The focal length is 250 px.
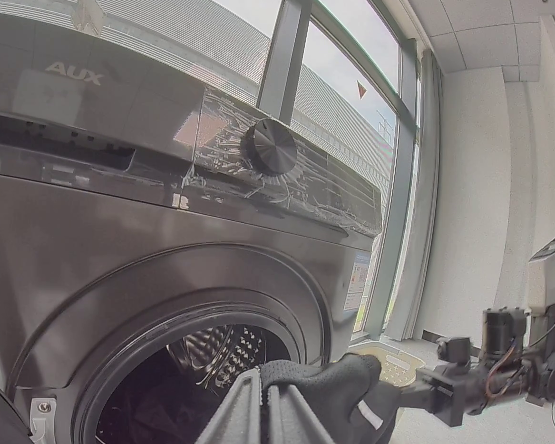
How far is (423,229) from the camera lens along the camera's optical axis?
80.33 inches

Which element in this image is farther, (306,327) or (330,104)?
(330,104)

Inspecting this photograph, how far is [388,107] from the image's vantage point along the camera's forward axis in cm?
193.7

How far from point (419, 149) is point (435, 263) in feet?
3.57

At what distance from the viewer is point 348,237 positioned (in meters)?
0.38

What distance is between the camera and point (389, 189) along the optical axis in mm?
2048

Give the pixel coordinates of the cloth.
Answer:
[331,392]

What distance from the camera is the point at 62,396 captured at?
0.14m

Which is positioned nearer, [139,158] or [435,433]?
[139,158]

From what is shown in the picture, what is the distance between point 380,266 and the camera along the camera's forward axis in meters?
2.00

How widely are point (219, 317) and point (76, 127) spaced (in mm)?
209

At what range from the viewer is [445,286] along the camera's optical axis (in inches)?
78.87

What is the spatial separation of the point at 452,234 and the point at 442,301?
629 millimetres

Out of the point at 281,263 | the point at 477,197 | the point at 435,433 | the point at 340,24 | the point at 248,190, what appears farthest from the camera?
the point at 477,197

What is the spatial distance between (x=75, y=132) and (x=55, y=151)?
2.0 centimetres

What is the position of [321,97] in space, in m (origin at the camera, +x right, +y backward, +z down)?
(0.257, -1.353, -0.721)

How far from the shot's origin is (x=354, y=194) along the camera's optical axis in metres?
0.38

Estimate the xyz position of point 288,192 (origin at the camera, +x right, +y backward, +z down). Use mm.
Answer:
(12, -268, -33)
